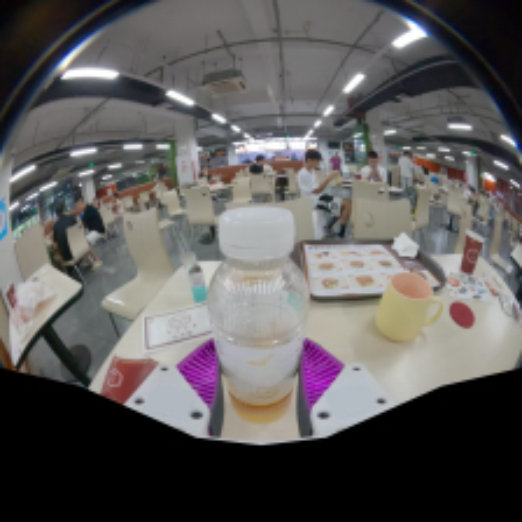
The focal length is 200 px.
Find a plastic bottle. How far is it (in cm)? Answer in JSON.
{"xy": [257, 297], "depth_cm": 8.8}
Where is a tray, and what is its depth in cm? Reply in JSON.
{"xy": [422, 262], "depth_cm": 45.8}
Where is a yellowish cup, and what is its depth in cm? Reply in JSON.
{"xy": [404, 311], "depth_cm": 24.2}
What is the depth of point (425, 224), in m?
1.639
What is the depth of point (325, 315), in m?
0.359
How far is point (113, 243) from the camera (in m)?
3.873
